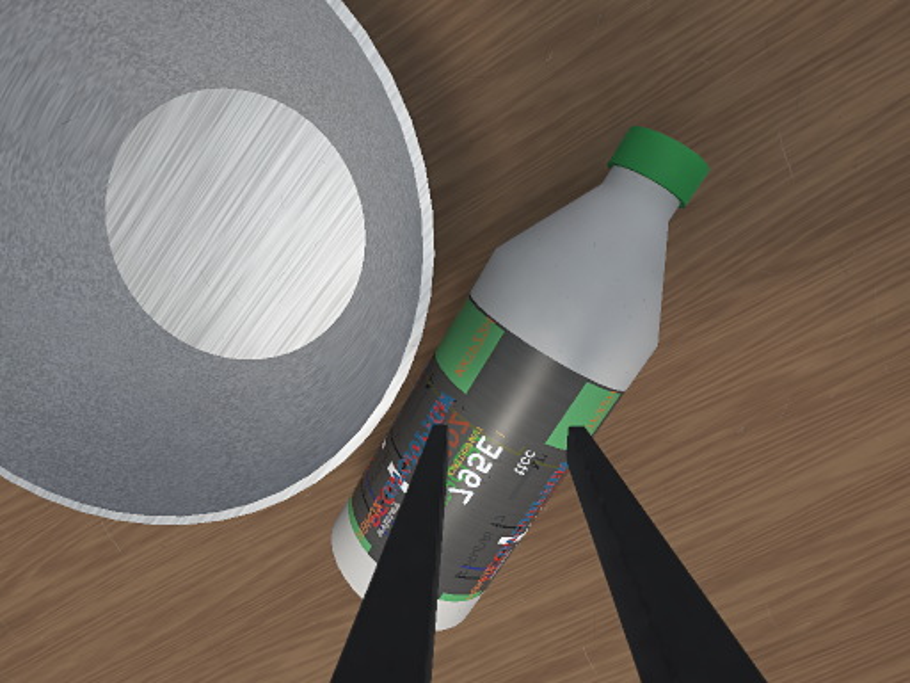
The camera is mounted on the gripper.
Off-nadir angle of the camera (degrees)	14
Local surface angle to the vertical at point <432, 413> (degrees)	42
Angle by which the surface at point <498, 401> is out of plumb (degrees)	74
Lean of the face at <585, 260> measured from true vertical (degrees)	56
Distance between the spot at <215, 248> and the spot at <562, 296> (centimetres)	15
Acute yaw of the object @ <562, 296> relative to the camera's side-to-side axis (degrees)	60
